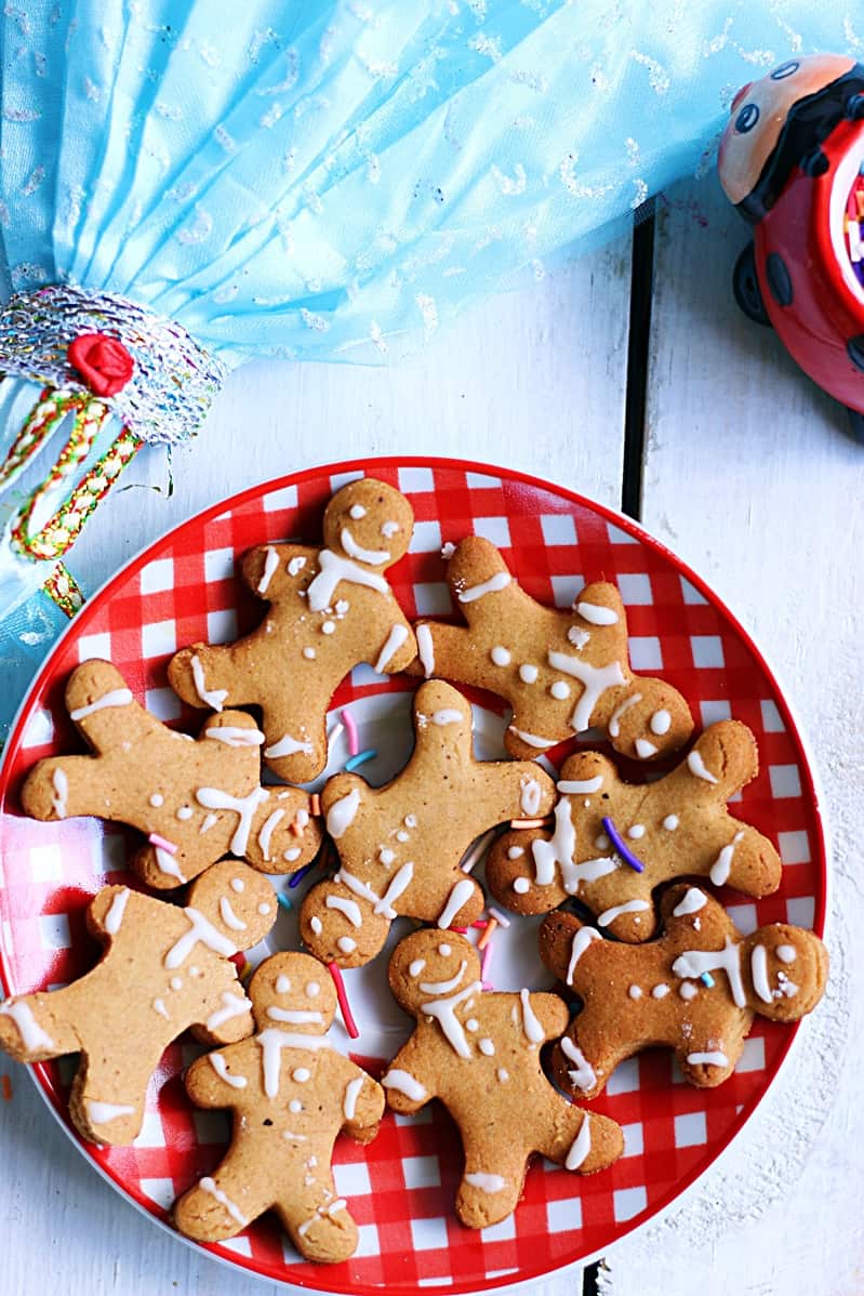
How far away from the viewer does the cookie leg located at (221, 1203) sit?
56.5cm
Along the viewing direction, how far away is the pink sprinkle located at (344, 1000)?
58.9cm
need distance the gingerbread man cookie located at (282, 1118) to the cookie leg located at (221, 1203)
2.7cm
Tell me the distance from the camera to the cookie head located at (785, 970).
57.6cm
Judging from the image, how far is the cookie head located at (785, 970) from the point at (143, 326)?
24.3cm
